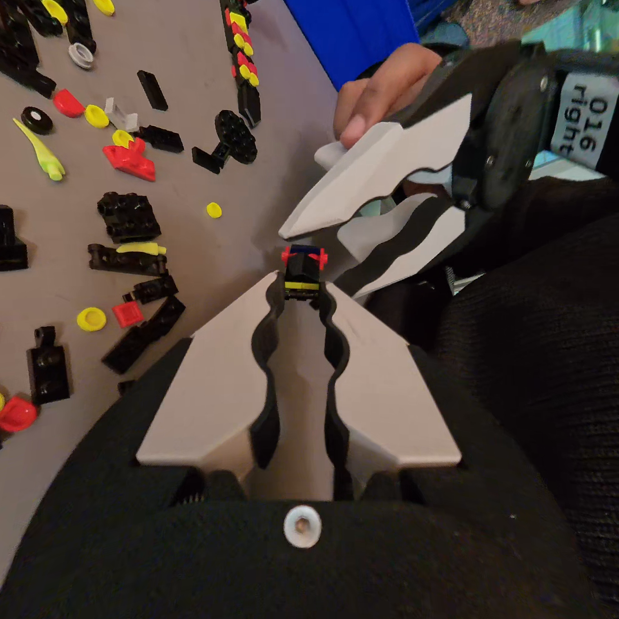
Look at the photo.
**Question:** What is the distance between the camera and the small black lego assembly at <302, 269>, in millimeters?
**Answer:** 144

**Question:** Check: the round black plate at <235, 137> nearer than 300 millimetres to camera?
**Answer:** Yes

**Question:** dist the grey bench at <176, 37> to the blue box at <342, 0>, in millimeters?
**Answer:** 235

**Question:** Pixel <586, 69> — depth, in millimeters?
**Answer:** 148

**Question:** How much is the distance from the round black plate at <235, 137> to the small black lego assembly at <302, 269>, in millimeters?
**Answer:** 106

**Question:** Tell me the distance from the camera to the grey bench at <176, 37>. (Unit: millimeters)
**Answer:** 175

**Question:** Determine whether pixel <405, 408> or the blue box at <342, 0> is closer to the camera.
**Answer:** pixel <405, 408>

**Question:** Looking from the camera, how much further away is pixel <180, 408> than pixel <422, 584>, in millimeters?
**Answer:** 30

